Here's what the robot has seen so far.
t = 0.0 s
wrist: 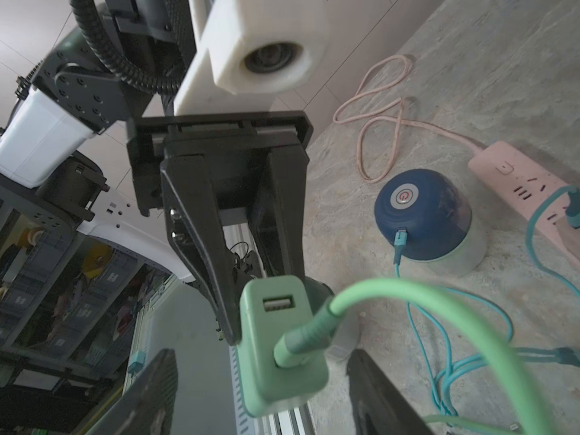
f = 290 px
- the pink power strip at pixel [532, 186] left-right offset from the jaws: Right: 0.28 metres.
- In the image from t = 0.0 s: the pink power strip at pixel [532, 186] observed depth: 0.30 metres.
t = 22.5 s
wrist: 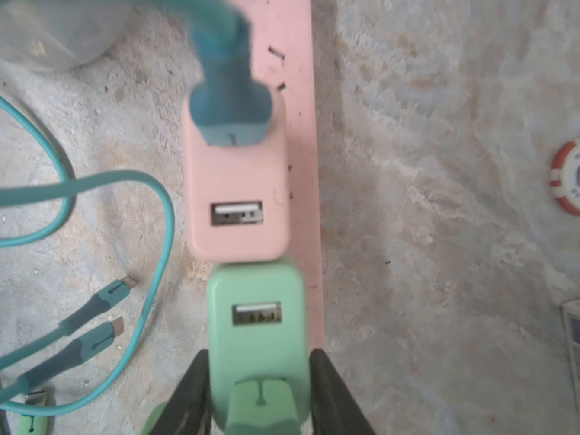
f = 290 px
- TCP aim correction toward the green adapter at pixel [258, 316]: Left: 0.00 metres and up: 0.03 metres.
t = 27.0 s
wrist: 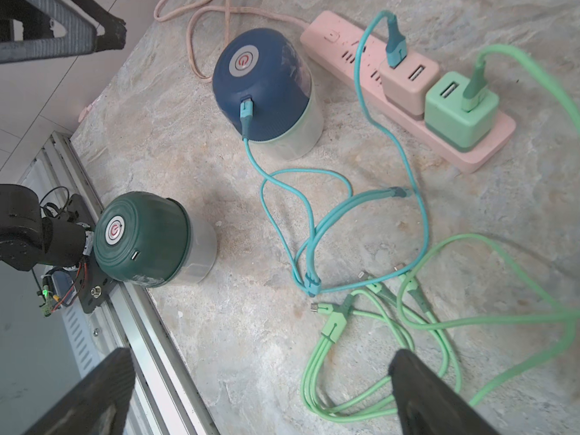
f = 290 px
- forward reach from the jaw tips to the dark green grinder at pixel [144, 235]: 0.16 metres.
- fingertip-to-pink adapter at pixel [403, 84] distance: 0.21 metres.
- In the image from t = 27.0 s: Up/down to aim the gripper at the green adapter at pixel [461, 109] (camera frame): Up.
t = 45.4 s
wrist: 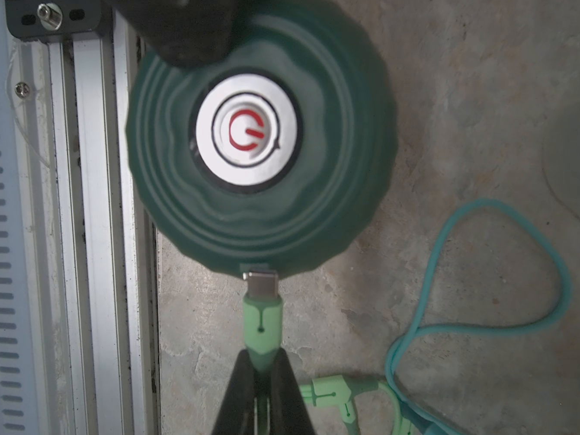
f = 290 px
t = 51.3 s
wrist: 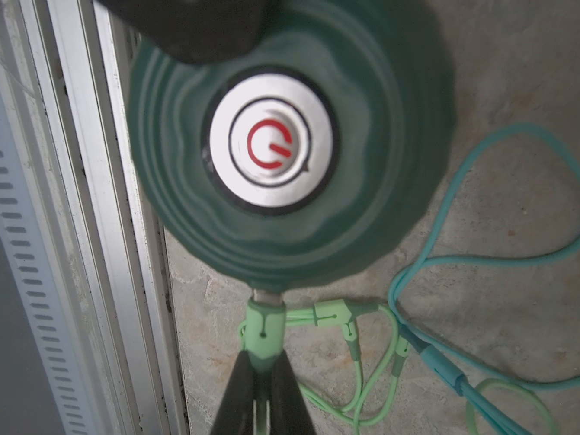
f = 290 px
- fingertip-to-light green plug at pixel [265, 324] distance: 0.02 metres.
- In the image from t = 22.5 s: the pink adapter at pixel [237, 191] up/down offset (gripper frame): Up: 0.06 metres.
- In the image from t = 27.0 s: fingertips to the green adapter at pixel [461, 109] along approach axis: 0.14 metres.
